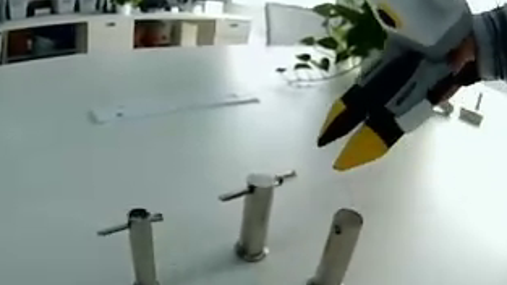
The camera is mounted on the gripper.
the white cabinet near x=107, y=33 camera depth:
2589 millimetres.
